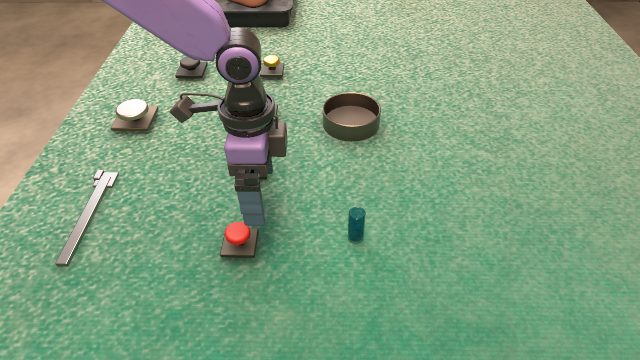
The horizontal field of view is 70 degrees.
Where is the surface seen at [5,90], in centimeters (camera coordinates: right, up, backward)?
(-166.9, 47.5, -242.0)

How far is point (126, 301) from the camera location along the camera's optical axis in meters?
0.61

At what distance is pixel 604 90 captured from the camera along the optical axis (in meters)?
0.95

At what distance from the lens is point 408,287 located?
0.62m

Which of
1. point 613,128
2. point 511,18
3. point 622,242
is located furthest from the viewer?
point 511,18

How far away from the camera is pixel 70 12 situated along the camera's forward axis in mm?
3101

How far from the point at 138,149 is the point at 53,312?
330 mm

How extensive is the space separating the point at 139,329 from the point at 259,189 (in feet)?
0.78

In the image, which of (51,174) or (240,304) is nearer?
(240,304)

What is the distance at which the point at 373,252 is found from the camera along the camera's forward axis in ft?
2.18

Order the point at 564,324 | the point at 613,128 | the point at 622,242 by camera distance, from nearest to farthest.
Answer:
1. the point at 564,324
2. the point at 622,242
3. the point at 613,128

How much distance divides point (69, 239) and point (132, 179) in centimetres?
14.5

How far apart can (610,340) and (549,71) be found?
64.4cm

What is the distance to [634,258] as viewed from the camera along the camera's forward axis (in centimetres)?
65.1

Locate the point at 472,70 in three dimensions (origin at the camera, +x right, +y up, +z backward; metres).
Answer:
(0.340, 0.244, -1.017)

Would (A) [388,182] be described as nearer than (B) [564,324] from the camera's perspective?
No

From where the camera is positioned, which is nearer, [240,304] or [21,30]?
[240,304]

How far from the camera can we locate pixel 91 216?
2.337ft

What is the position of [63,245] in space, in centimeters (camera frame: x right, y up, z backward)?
(-38.2, -9.8, -68.0)

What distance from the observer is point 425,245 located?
26.44 inches

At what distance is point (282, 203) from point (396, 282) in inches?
8.79

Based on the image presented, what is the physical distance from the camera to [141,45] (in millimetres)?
1119

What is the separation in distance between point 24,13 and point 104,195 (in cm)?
309.3
